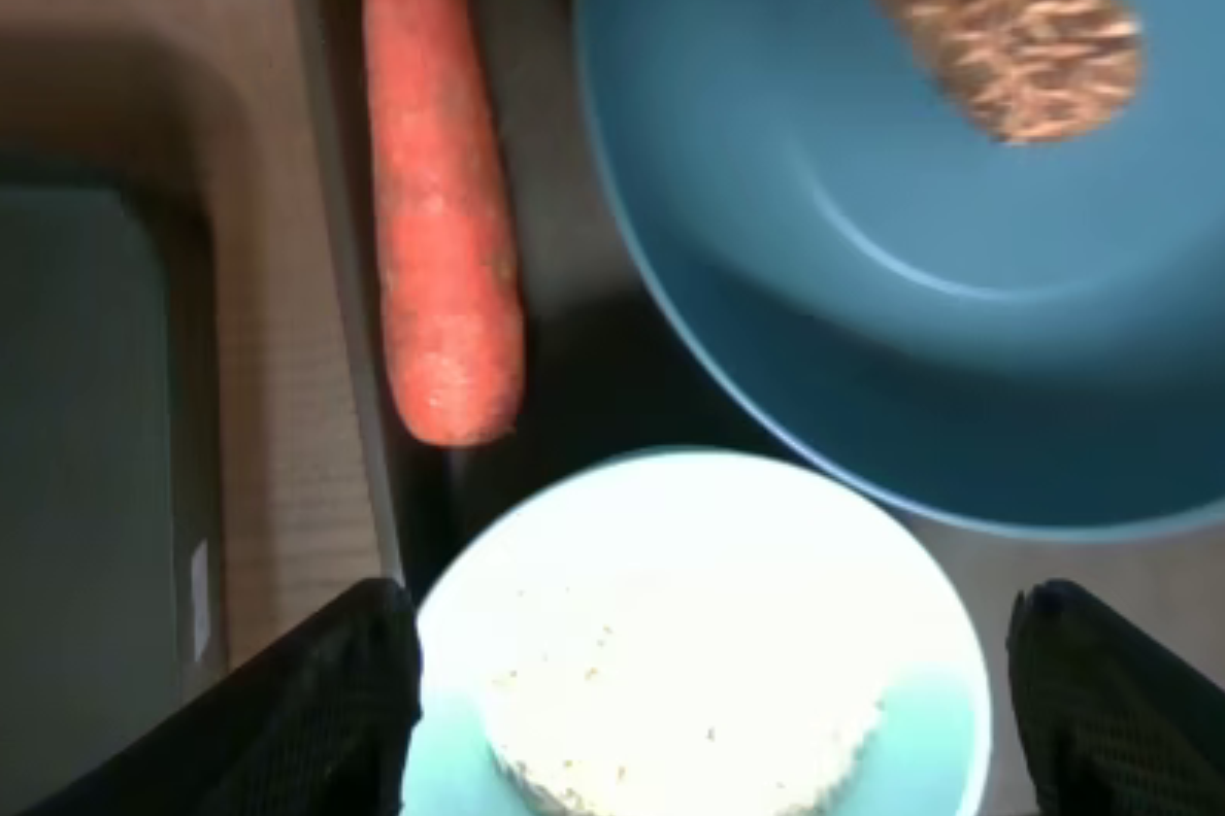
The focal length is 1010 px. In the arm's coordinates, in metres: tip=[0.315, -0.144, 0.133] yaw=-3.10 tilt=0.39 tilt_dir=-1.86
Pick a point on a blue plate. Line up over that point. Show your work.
Blue plate: pixel (1081, 335)
Where the gripper would land: (635, 371)
Error right in the image ≈ 0.106 m
Error up in the image ≈ 0.009 m
Image right, in the arm's axes = (cos(yaw), sin(yaw)) = (cos(-3.10), sin(-3.10)) = (-0.999, -0.042)
Image up, in the arm's axes = (-sin(yaw), cos(yaw)) = (0.042, -0.999)
Move = error right · image right + error up · image up = 0.106 · (-0.999, -0.042) + 0.009 · (0.042, -0.999) = (-0.106, -0.013) m
Target = tip + move = (0.315, -0.144) + (-0.106, -0.013) = (0.209, -0.157) m
Distance to move = √((-0.106)² + (-0.013)²) = 0.107 m
Lined up to begin with (within 0.02 m)? 0.107 ≥ 0.02, so no
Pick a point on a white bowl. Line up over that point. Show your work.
White bowl: pixel (691, 514)
Where the gripper would land: (635, 371)
Error right in the image ≈ 0.009 m
Error up in the image ≈ -0.023 m
Image right, in the arm's axes = (cos(yaw), sin(yaw)) = (cos(-3.10), sin(-3.10)) = (-0.999, -0.042)
Image up, in the arm's axes = (-sin(yaw), cos(yaw)) = (0.042, -0.999)
Move = error right · image right + error up · image up = 0.009 · (-0.999, -0.042) + (-0.023) · (0.042, -0.999) = (-0.010, 0.023) m
Target = tip + move = (0.315, -0.144) + (-0.010, 0.023) = (0.305, -0.121) m
Distance to move = √((-0.010)² + 0.023²) = 0.025 m
Lined up to begin with (within 0.02 m)? 0.025 ≥ 0.02, so no
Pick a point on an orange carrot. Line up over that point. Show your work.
Orange carrot: pixel (437, 156)
Where the gripper would land: (635, 371)
Error right in the image ≈ -0.041 m
Error up in the image ≈ 0.049 m
Image right, in the arm's axes = (cos(yaw), sin(yaw)) = (cos(-3.10), sin(-3.10)) = (-0.999, -0.042)
Image up, in the arm's axes = (-sin(yaw), cos(yaw)) = (0.042, -0.999)
Move = error right · image right + error up · image up = -0.041 · (-0.999, -0.042) + 0.049 · (0.042, -0.999) = (0.043, -0.047) m
Target = tip + move = (0.315, -0.144) + (0.043, -0.047) = (0.358, -0.191) m
Distance to move = √(0.043² + (-0.047)²) = 0.064 m
Lined up to begin with (within 0.02 m)? 0.064 ≥ 0.02, so no
